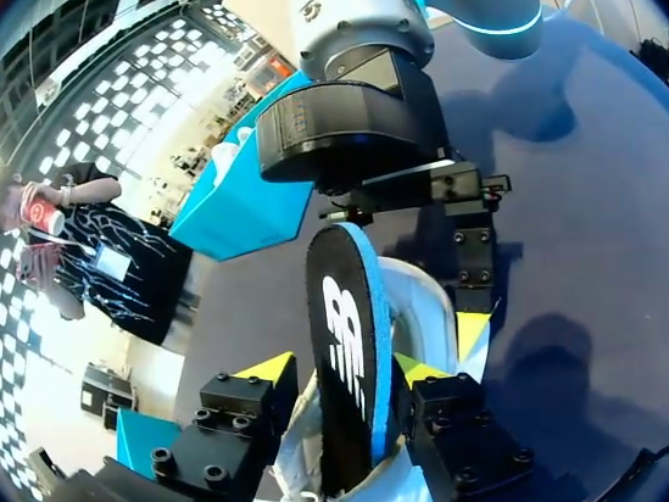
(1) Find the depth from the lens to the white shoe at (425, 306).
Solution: 125 millimetres
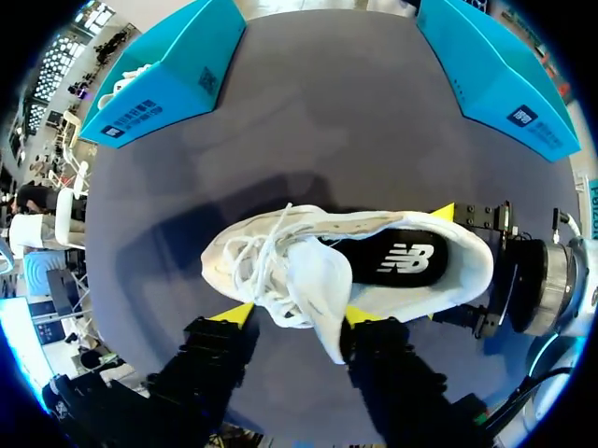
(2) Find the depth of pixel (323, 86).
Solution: 233 millimetres
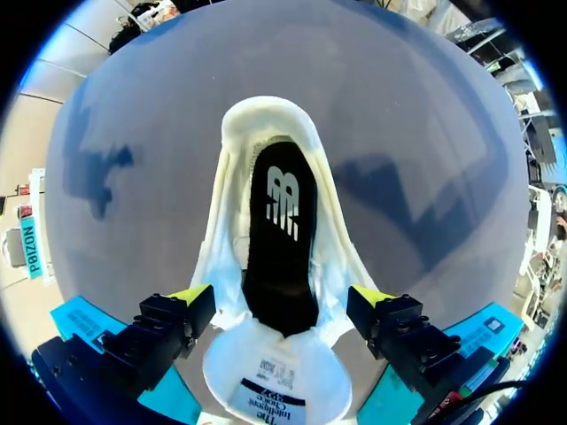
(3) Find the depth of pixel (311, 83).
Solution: 177 millimetres
